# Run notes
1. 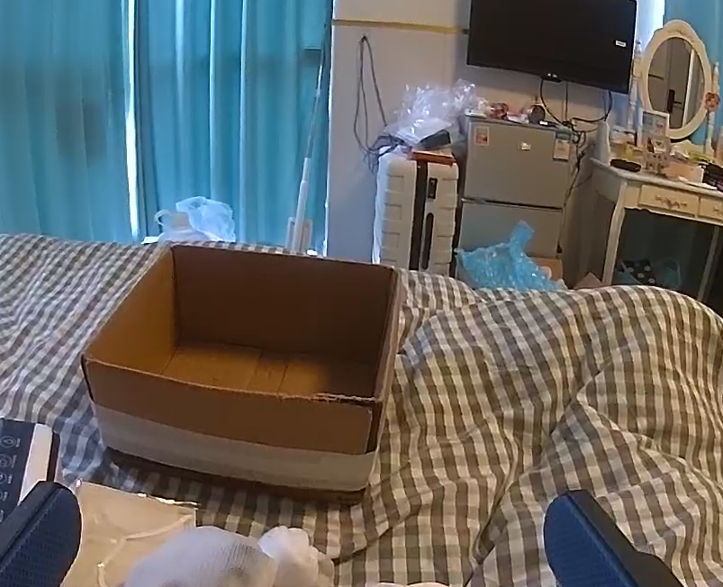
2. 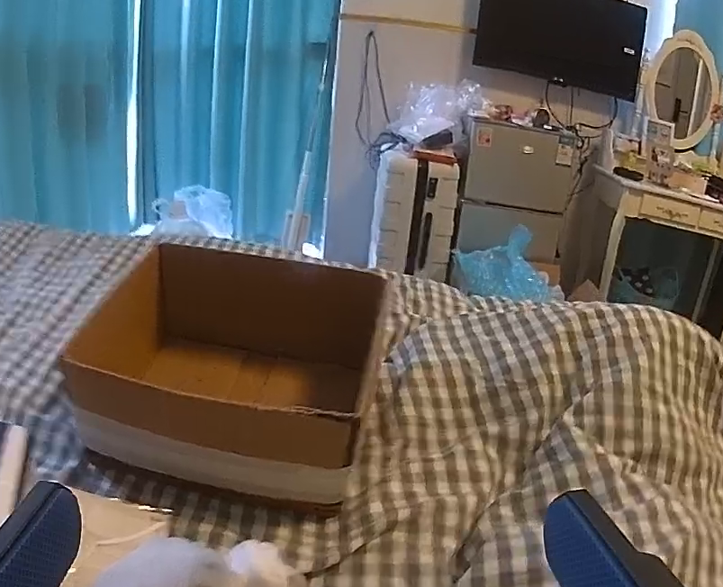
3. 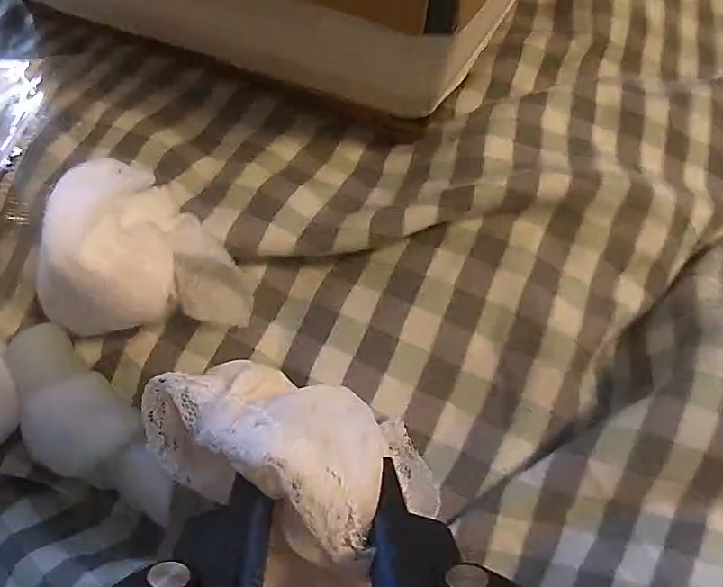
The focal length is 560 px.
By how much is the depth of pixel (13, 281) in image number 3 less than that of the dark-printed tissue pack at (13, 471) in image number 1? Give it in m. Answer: 0.11
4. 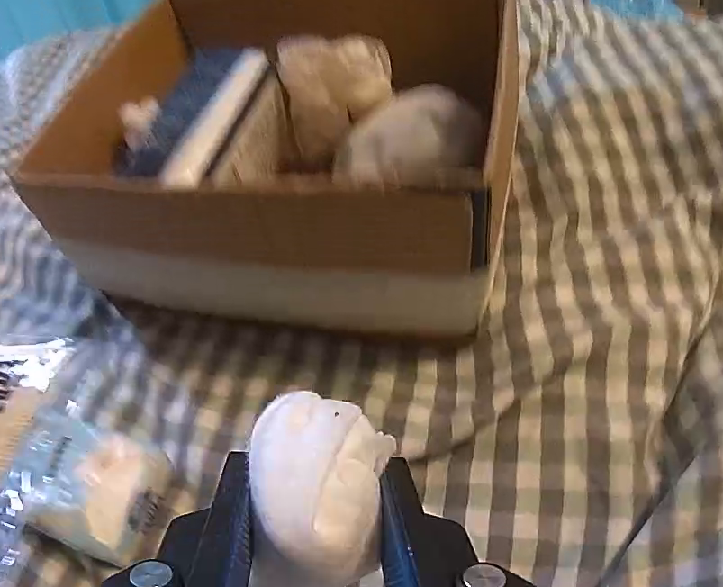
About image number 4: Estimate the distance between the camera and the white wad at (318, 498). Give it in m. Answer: 0.09
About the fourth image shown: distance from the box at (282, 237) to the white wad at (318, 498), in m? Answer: 0.13
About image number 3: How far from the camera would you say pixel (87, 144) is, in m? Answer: 0.17
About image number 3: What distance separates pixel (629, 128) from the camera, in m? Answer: 0.18
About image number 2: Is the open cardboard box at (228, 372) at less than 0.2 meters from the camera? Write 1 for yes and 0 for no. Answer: 0
